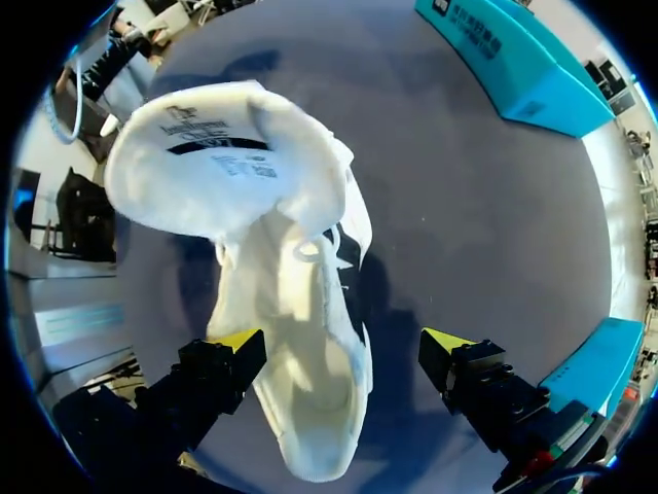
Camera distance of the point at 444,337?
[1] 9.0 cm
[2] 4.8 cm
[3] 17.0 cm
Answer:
1
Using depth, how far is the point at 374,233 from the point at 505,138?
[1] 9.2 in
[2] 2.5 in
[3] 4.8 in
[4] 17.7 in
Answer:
1
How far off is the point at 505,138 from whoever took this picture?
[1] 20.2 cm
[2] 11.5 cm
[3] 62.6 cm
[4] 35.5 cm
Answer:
1
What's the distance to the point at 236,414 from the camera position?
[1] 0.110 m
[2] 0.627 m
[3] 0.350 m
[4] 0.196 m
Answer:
4
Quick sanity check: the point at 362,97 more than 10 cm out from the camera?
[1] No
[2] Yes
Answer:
2
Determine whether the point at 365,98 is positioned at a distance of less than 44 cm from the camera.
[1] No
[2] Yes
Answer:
2
